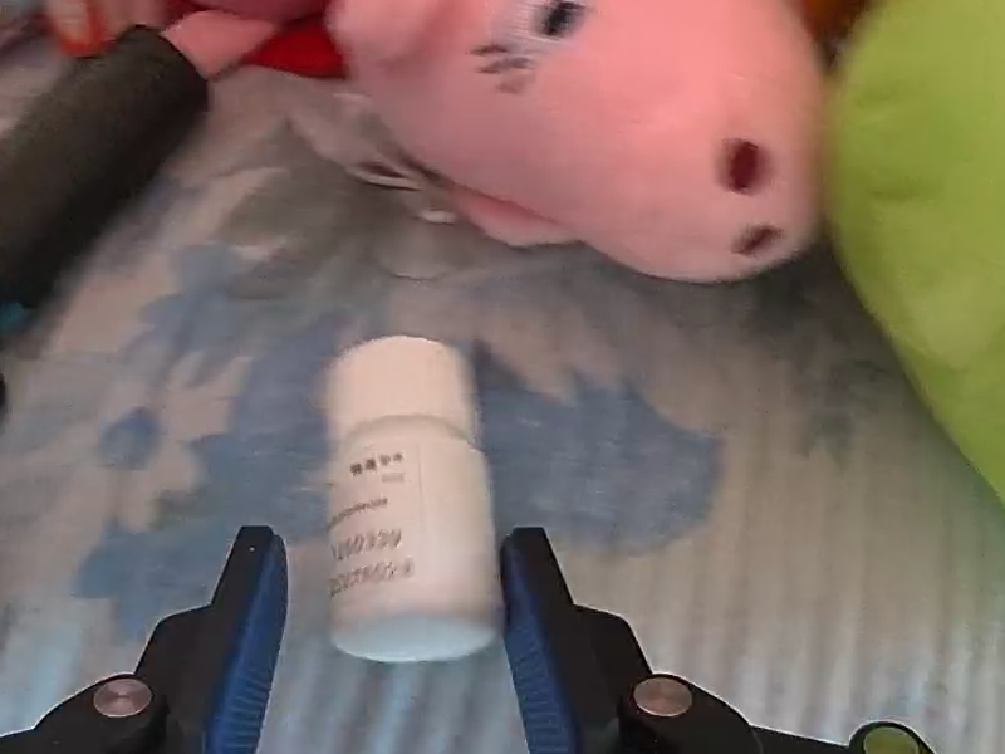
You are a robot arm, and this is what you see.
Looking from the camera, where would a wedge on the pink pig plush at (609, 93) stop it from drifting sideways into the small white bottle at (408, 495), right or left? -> left
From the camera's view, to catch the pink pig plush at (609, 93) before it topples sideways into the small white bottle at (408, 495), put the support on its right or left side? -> left
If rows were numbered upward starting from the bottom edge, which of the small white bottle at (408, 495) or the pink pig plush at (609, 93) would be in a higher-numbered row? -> the pink pig plush
